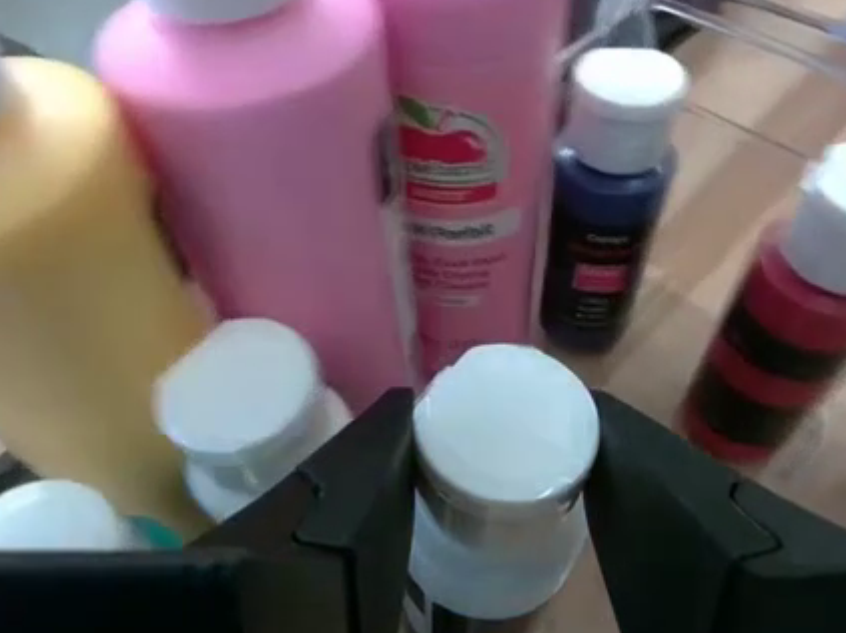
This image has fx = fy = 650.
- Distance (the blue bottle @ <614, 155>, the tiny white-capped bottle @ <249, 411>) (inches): 4.4
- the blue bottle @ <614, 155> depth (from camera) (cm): 16.5
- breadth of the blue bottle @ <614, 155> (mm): 29
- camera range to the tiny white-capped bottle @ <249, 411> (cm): 10.5
